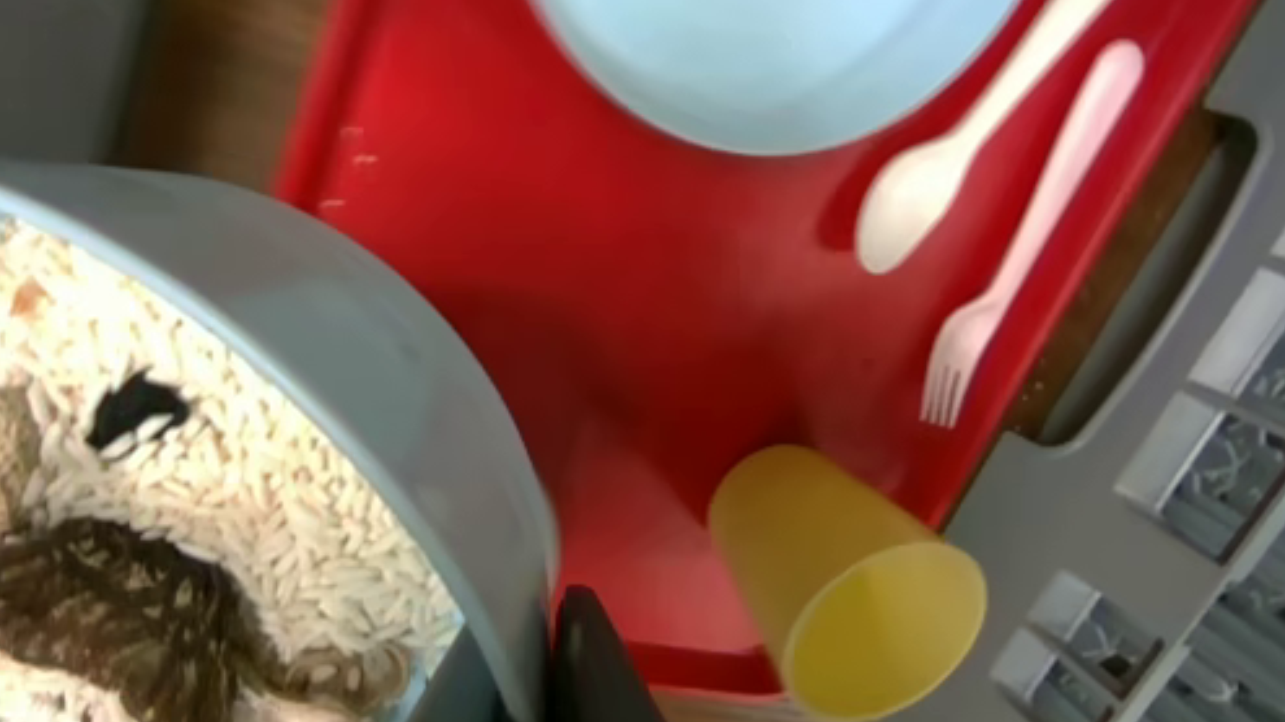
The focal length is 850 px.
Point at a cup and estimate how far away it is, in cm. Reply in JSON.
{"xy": [912, 598], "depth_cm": 29.0}
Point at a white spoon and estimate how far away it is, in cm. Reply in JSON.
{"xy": [917, 185], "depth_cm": 29.6}
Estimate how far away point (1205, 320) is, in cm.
31.2
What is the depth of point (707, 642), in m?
0.371
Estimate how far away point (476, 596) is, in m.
0.074
